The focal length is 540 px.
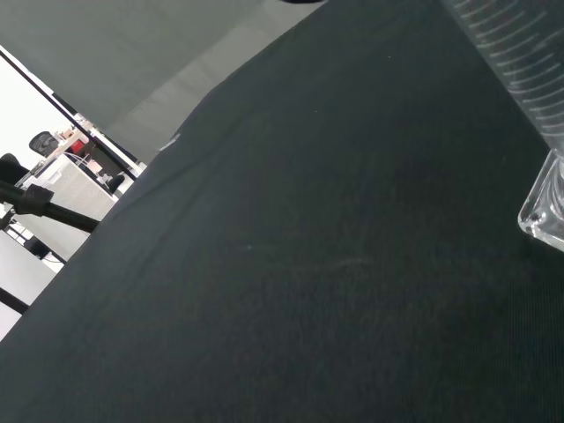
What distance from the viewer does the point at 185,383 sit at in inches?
9.44

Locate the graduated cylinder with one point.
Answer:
[551, 132]

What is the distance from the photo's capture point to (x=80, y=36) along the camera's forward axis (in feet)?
5.836

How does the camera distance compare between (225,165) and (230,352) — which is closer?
(230,352)

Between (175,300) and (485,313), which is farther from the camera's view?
(175,300)

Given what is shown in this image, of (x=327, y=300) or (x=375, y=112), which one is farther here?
(x=375, y=112)

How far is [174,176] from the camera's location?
586 mm

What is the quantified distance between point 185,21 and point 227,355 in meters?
1.491

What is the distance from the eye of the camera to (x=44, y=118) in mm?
6189

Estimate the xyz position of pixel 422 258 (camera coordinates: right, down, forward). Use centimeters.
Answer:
(4.9, 1.6, 19.0)

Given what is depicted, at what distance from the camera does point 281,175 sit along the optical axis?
0.353m

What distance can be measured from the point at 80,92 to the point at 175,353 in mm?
1962

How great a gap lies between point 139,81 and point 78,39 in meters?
0.227

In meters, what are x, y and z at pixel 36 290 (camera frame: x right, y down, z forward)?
(-1.087, 0.343, 2.383)

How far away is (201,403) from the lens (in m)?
0.220

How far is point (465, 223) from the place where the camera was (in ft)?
0.619

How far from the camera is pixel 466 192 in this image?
20.2 cm

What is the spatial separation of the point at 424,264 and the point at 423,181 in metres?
0.052
